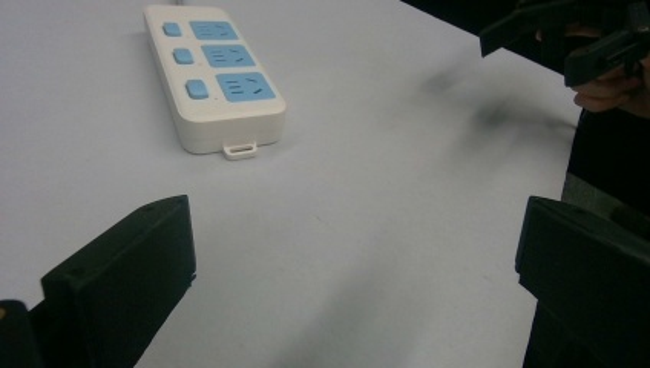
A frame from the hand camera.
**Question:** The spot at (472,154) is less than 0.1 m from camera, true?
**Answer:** No

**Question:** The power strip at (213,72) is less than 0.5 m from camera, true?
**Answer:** Yes

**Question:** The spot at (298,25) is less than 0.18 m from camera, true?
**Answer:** No

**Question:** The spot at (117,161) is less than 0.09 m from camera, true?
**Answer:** No

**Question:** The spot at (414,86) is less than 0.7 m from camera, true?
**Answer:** Yes

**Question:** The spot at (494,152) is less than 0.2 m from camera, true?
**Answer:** No

